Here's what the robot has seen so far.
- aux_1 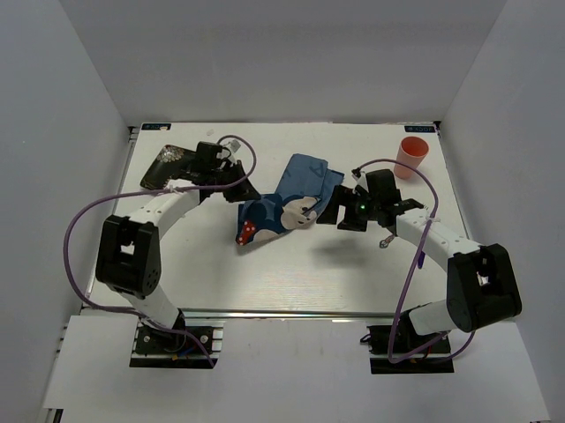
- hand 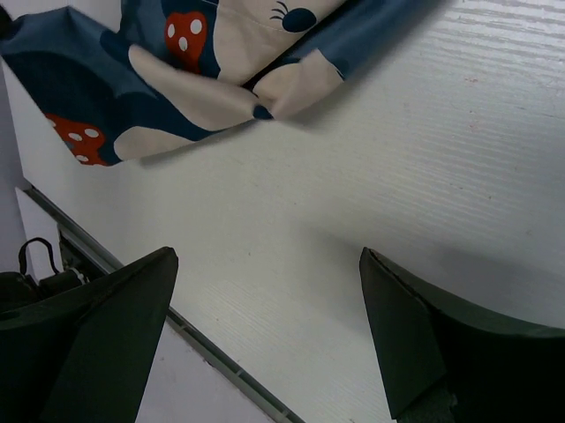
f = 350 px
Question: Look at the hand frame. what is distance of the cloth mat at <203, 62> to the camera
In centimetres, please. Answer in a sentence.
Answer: It's 24.1 centimeters away.

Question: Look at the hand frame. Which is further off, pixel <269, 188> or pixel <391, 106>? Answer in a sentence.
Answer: The more distant is pixel <269, 188>.

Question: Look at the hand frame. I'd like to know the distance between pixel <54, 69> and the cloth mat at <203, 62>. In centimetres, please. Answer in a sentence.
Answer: It comes to 9.8 centimeters.

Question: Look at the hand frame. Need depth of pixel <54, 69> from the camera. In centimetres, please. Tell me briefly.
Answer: Around 22.8 centimeters.

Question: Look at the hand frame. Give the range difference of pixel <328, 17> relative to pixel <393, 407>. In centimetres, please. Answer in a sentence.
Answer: It's 8.2 centimeters deeper.

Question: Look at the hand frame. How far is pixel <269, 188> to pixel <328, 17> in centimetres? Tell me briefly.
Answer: approx 12.0 centimeters

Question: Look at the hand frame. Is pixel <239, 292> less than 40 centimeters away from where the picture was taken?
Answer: Yes.

